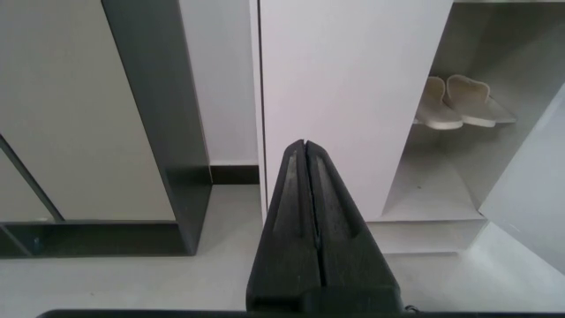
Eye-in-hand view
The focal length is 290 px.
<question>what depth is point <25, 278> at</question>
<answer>~27.1 inches</answer>
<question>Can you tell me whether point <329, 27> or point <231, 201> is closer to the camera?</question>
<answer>Point <329, 27></answer>
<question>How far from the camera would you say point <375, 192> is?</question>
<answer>~23.0 inches</answer>
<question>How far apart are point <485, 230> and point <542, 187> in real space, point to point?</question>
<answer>~10.3 inches</answer>
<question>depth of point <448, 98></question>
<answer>~23.1 inches</answer>
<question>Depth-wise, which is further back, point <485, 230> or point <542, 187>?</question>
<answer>Point <485, 230></answer>
